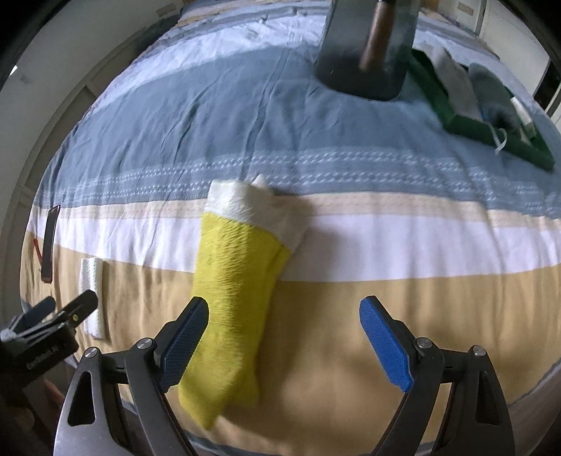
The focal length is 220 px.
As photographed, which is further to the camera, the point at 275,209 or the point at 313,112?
the point at 313,112

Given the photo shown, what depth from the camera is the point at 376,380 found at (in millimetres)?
131

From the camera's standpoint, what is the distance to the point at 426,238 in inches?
6.31

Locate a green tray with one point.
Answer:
[498, 135]

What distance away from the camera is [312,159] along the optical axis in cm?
19.5

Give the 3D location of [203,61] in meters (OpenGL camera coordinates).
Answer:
(-0.151, 0.349, -0.306)

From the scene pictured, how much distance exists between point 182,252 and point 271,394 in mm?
144

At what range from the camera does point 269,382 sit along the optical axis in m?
0.141

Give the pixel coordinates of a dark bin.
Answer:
(368, 46)

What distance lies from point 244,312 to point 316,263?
0.216 ft

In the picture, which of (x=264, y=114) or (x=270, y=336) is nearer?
(x=270, y=336)

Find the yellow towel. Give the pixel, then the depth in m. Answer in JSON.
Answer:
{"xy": [235, 298], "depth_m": 0.130}

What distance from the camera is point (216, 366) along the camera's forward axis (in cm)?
12.9

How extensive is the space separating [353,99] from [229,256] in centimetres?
23.4

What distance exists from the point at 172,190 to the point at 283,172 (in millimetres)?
117

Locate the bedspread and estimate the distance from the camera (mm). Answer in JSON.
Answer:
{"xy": [210, 116], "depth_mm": 235}

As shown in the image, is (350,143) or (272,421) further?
(350,143)

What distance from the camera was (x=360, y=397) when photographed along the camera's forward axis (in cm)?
12.8

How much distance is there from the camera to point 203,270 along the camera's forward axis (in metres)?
0.140

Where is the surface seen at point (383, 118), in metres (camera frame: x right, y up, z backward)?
(0.118, 0.137, -0.204)

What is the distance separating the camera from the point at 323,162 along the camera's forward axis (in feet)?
0.630

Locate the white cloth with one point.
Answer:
(92,273)
